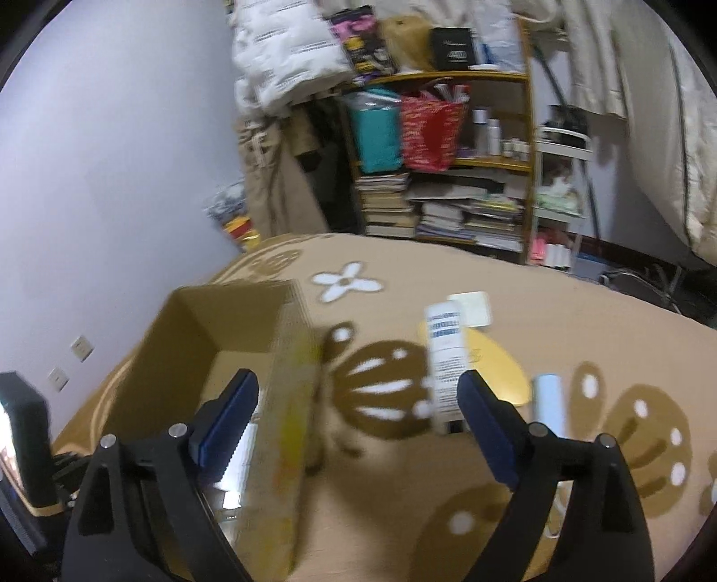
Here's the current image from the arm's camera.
the white tube seen at 444,358 or the white card seen at 471,307 nearer camera: The white tube
distance camera to the pale blue stick seen at 549,399: 19.1 cm
measured depth of the spot at pixel 425,439: 21.4 cm
nearest pick (the spot at pixel 520,288, the spot at pixel 380,463): The spot at pixel 380,463
farther from camera (the spot at pixel 438,221 vs the spot at pixel 328,248): The spot at pixel 438,221
depth to the spot at pixel 168,102: 75.6 cm
